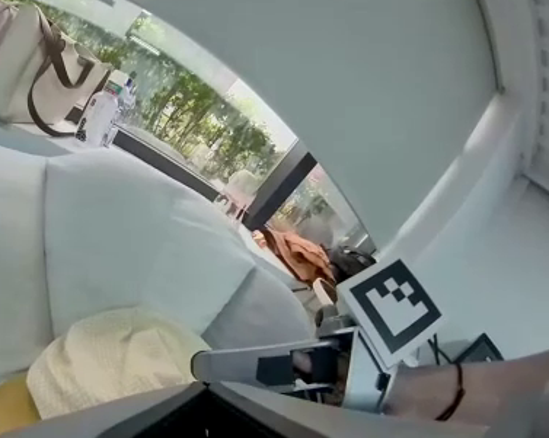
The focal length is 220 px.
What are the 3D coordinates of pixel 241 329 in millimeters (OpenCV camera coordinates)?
(-58, 219, 399)

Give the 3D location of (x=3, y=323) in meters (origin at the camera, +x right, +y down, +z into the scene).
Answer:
(-0.321, 0.109, 0.115)

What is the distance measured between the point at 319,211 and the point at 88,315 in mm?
1424

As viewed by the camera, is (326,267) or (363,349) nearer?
(363,349)

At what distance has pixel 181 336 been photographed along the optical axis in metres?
0.32

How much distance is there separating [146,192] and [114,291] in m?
0.19

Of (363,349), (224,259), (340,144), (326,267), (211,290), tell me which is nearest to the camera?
(363,349)

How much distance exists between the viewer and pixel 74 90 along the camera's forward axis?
38.0cm

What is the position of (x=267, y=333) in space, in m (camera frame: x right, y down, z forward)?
(-0.005, 0.231, 0.413)

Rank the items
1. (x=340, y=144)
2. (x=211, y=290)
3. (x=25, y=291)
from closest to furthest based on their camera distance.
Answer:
(x=25, y=291) < (x=211, y=290) < (x=340, y=144)

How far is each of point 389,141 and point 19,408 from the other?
1438mm

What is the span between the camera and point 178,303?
0.36m

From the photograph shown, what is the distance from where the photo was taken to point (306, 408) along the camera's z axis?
0.07 metres

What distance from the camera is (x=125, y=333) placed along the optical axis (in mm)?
243

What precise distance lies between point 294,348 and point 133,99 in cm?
108.6

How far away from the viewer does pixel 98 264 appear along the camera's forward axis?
10.72 inches

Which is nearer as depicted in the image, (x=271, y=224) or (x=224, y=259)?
(x=224, y=259)

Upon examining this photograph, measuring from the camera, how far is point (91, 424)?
3.4 centimetres

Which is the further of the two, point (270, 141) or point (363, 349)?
point (270, 141)

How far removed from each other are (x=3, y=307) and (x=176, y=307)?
0.29 meters

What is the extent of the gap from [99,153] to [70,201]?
0.393 feet

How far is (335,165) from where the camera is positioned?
3.250 feet

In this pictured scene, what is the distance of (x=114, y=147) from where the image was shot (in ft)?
1.96
